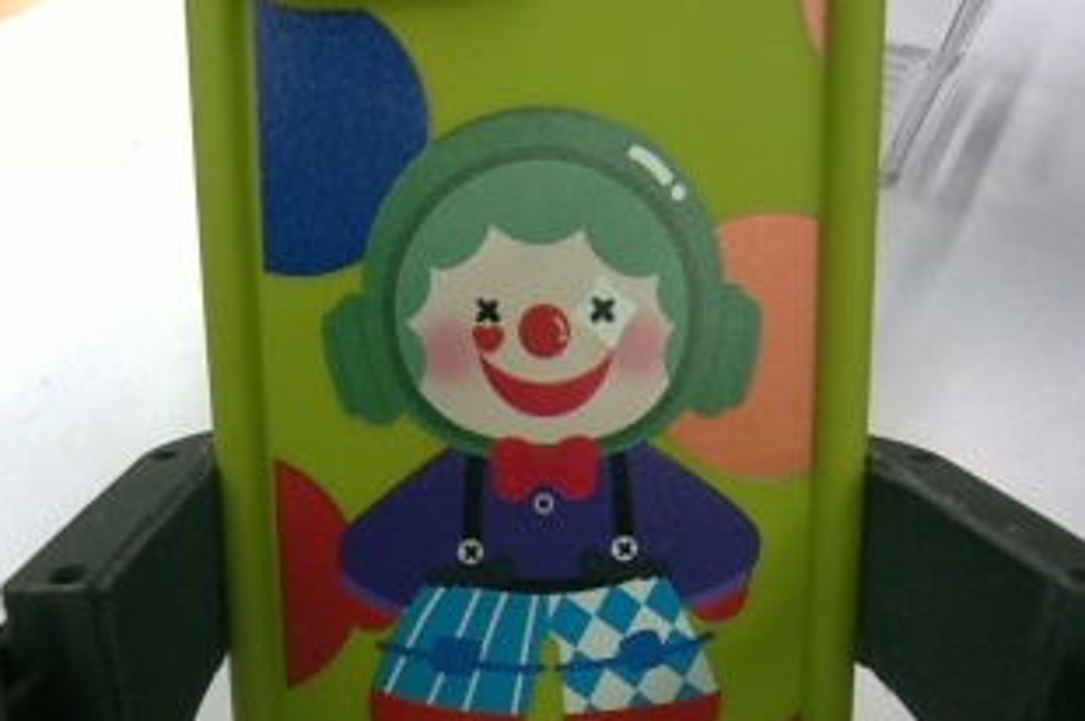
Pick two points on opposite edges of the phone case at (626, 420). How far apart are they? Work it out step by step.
Real span ≈ 6.6 cm
Edges: (215, 420), (862, 420)
Apparent span = 862 - 215 = 647 px
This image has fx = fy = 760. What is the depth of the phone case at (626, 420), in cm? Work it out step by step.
Distance from the camera = focal length · real span / apparent span = 760 · 6.6 / 647 = 7.8 cm
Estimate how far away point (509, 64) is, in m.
0.072
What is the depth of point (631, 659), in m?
0.081
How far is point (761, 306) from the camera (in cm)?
7.5
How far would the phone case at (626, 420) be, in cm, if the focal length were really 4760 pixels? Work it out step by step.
Distance from the camera = focal length · real span / apparent span = 4760 · 6.6 / 647 = 48.6 cm
